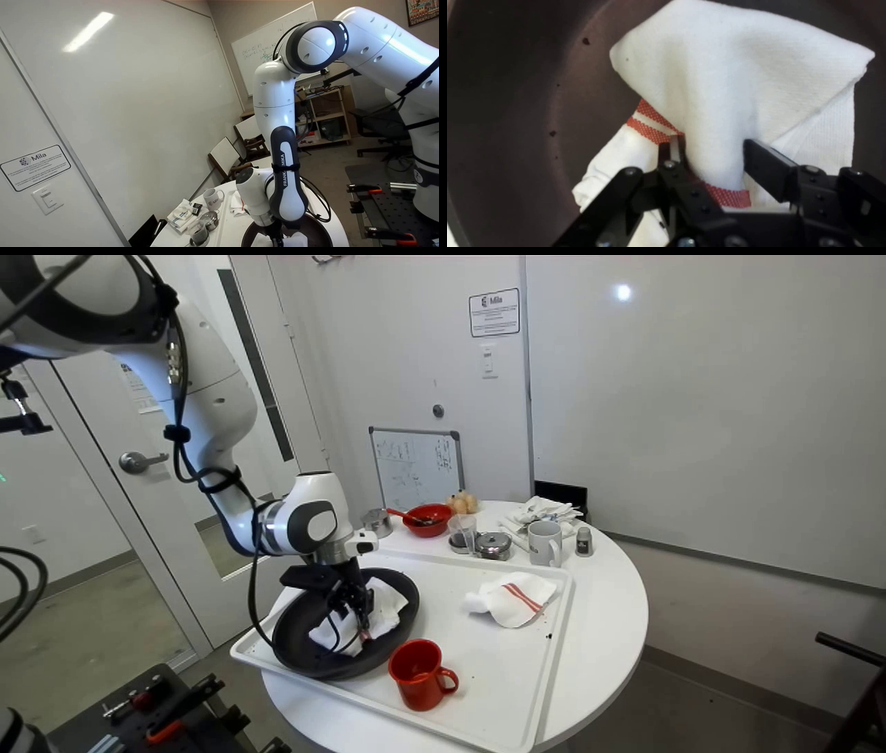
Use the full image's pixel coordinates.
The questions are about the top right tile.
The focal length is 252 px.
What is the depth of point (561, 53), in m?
0.165
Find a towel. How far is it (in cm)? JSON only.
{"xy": [721, 68], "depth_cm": 13.2}
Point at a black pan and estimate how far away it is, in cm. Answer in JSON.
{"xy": [594, 85], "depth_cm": 16.9}
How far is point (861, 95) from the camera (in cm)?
15.7
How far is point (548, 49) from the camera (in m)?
0.163
